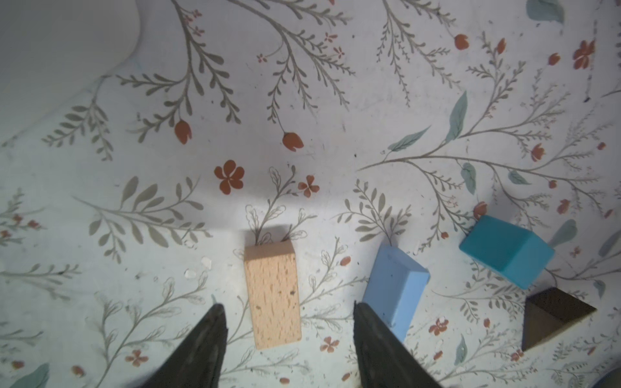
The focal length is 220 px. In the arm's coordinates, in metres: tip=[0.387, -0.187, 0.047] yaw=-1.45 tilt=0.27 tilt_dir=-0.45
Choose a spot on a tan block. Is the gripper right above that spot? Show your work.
Tan block: at (270, 267)
Spot straight below the gripper: (282, 272)
Error right in the picture ≈ -0.007 m
Error up in the picture ≈ 0.004 m
Picture right, in the arm's axes = (cos(yaw), sin(yaw)) = (cos(-1.45), sin(-1.45)) = (0.121, -0.993)
Picture up, in the arm's axes = (-sin(yaw), cos(yaw)) = (0.993, 0.121)
Move = error right · picture right + error up · picture up = -0.007 · (0.121, -0.993) + 0.004 · (0.993, 0.121) = (0.003, 0.007) m
Goal = tip + move = (0.387, -0.187) + (0.003, 0.007) = (0.390, -0.180) m
Distance to move = √(0.003² + 0.007²) = 0.008 m
Lined up (within 0.02 m)? 0.008 < 0.02, so yes
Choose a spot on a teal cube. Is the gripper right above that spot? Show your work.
Teal cube: at (503, 245)
Spot straight below the gripper: (282, 272)
Error right in the picture ≈ 0.141 m
Error up in the picture ≈ 0.008 m
Picture right, in the arm's axes = (cos(yaw), sin(yaw)) = (cos(-1.45), sin(-1.45)) = (0.121, -0.993)
Picture up, in the arm's axes = (-sin(yaw), cos(yaw)) = (0.993, 0.121)
Move = error right · picture right + error up · picture up = 0.141 · (0.121, -0.993) + 0.008 · (0.993, 0.121) = (0.025, -0.139) m
Goal = tip + move = (0.387, -0.187) + (0.025, -0.139) = (0.412, -0.326) m
Distance to move = √(0.025² + (-0.139)²) = 0.141 m
Lined up (within 0.02 m)? 0.141 ≥ 0.02, so no
